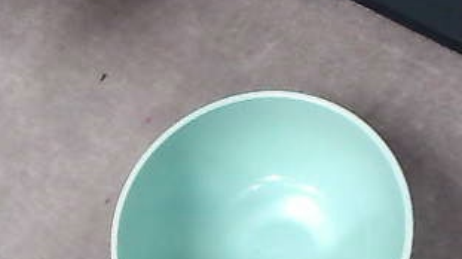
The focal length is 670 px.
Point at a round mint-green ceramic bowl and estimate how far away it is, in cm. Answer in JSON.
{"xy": [263, 222], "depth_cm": 32.1}
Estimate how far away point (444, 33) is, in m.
0.311
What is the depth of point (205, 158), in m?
0.310
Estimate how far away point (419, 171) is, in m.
0.302
